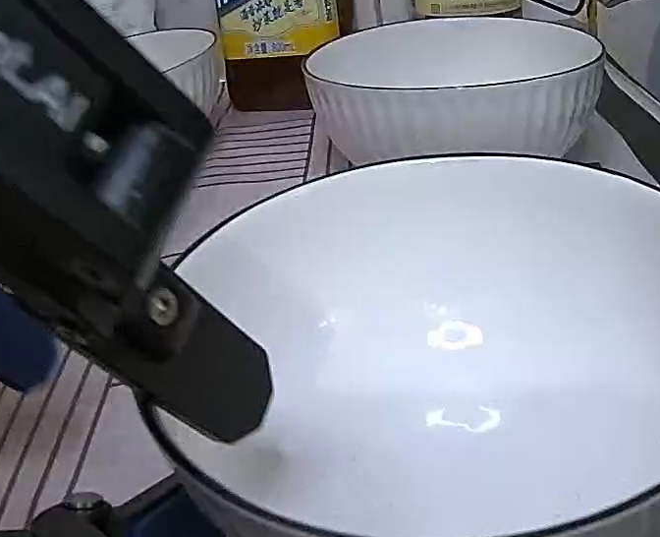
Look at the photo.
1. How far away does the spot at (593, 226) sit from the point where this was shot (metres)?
Close to 0.149 metres.
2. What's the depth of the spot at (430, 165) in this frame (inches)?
Approximately 6.6 inches.
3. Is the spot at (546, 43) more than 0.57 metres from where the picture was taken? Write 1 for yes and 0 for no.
0
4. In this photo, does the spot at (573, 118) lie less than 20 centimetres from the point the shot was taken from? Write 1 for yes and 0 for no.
0
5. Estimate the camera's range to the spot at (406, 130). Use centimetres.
Its depth is about 23.9 centimetres.
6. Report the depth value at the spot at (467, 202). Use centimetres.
Roughly 16.5 centimetres.
